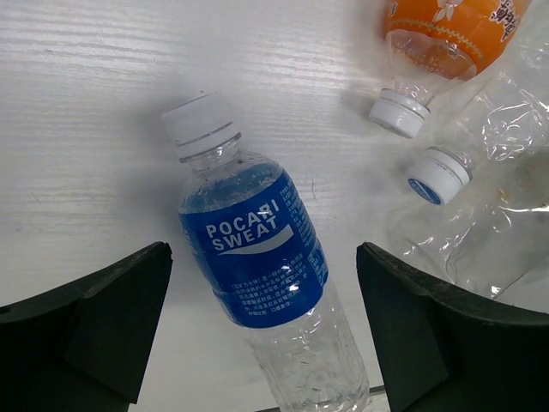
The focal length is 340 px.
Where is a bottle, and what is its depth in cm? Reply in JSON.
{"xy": [246, 223], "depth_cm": 14.5}
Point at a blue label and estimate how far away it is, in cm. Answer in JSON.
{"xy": [256, 246], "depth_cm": 14.9}
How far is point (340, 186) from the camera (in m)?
0.226
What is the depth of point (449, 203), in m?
0.261
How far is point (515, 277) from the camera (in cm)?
31.8
